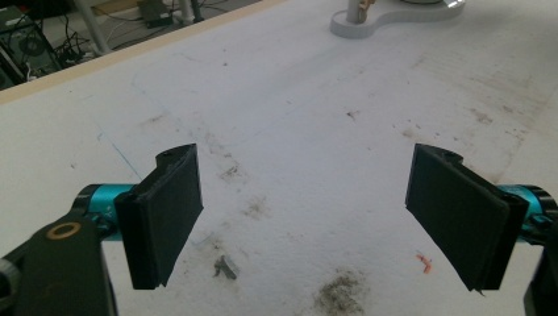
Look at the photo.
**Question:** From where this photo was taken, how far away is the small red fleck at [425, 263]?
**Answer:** approximately 16.5 centimeters

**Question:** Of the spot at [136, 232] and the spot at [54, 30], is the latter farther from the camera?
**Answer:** yes

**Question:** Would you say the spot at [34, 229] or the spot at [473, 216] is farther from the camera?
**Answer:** the spot at [34, 229]

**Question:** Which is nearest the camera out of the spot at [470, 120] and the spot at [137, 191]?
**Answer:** the spot at [137, 191]

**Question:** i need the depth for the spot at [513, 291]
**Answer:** approximately 15.4 centimeters

